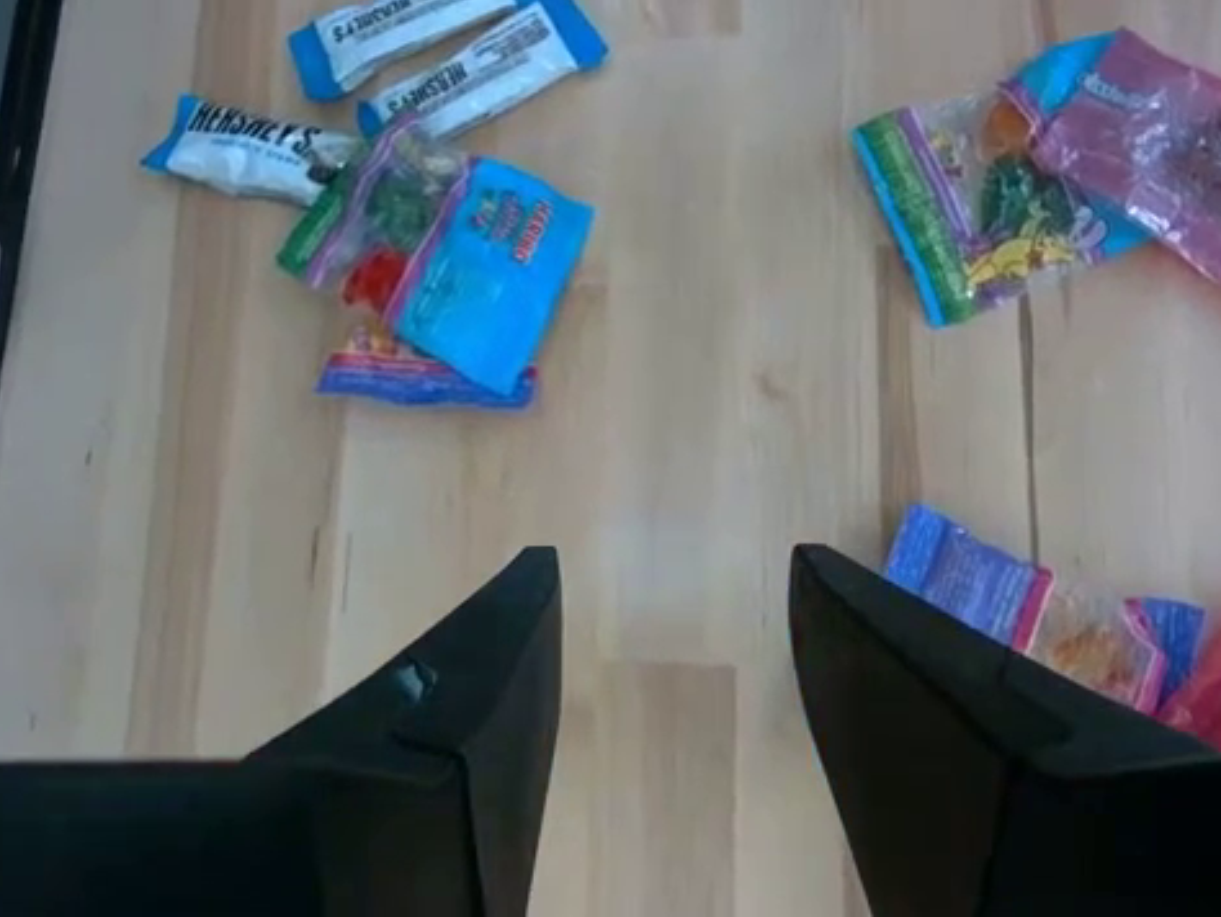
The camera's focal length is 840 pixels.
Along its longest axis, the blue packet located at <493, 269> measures 69 millimetres.
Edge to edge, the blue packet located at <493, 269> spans 46 millimetres.
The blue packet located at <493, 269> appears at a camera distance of 273 millimetres.
